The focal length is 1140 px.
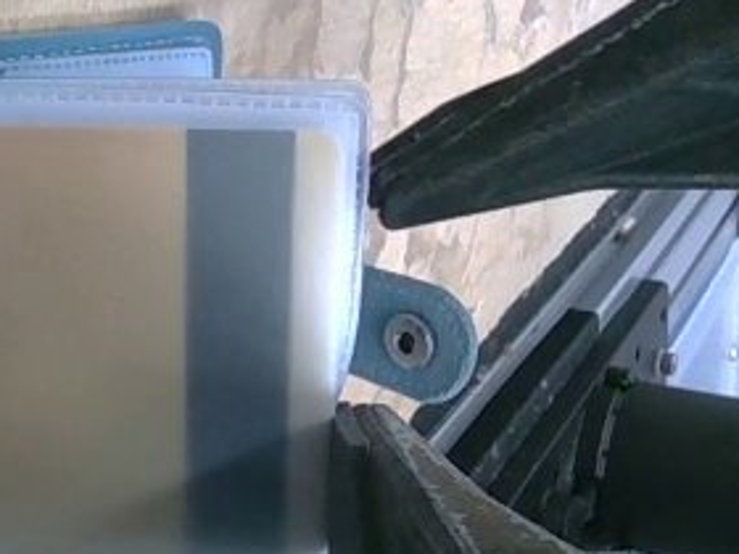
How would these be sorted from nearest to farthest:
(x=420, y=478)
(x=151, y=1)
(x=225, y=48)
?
(x=420, y=478), (x=151, y=1), (x=225, y=48)

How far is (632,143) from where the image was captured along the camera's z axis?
13.8 cm

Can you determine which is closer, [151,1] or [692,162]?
[692,162]

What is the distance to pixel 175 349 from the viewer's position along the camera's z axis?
0.450 feet

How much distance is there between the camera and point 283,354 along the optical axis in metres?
0.139

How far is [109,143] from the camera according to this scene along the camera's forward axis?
12.9cm

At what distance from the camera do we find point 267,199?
0.439 feet

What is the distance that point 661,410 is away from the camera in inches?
16.93

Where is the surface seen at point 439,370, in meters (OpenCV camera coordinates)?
(0.008, 0.012, 0.153)

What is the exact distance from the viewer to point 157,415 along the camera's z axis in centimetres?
13.9

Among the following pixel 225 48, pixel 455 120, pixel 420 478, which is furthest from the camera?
pixel 225 48

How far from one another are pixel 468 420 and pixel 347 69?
151 millimetres

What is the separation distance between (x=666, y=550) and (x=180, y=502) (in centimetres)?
31.5

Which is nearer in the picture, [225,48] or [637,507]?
[225,48]

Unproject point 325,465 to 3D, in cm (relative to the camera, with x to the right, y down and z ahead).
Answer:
(-0.6, 2.3, 14.3)

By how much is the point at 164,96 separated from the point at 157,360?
1.26 inches

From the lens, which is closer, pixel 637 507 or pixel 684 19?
pixel 684 19

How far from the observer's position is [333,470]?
139 millimetres

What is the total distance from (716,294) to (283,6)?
473 mm

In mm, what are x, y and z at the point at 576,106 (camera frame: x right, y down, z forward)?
(22, -18, 127)

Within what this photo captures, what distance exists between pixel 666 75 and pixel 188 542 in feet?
0.259

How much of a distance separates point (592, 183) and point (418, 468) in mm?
49

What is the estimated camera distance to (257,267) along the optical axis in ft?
0.445
